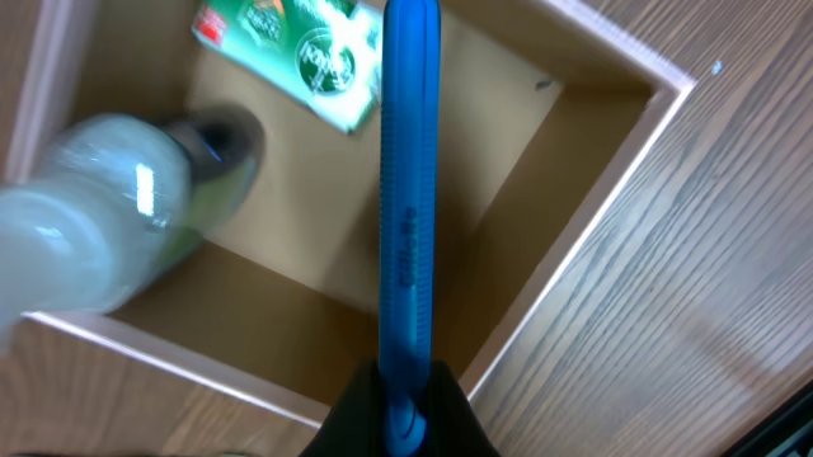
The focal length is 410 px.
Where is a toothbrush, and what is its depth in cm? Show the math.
Position in the image: (410, 78)
Opposite edges: (380, 227), (433, 228)
Size in the image = sqrt((433 - 380)**2 + (228 - 227)**2) = 53 px
Physical size ~ 1.0 cm
Distance from the camera = focal length * physical size / size in the image = 410 * 1.0 / 53 = 7.7 cm
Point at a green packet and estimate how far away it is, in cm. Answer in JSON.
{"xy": [306, 42], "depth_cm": 19.5}
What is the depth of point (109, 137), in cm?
13.6
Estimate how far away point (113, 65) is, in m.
0.150
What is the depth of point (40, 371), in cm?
29.2
